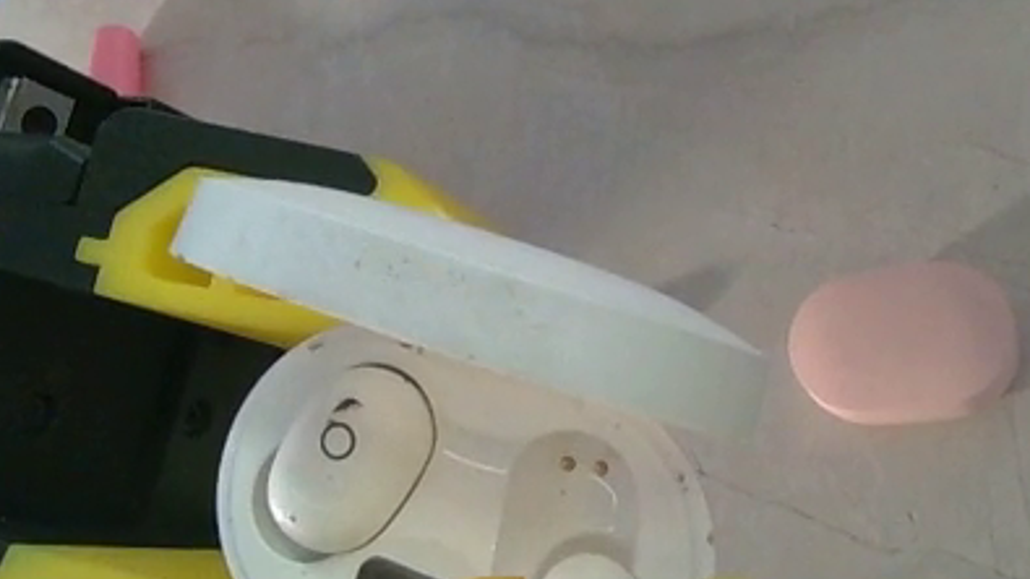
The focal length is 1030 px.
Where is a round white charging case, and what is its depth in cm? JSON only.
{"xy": [428, 517], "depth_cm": 11.3}
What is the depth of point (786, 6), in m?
0.357
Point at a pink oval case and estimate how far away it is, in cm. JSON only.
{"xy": [903, 342], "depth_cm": 27.0}
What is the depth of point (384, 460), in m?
0.114
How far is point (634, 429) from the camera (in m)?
0.111
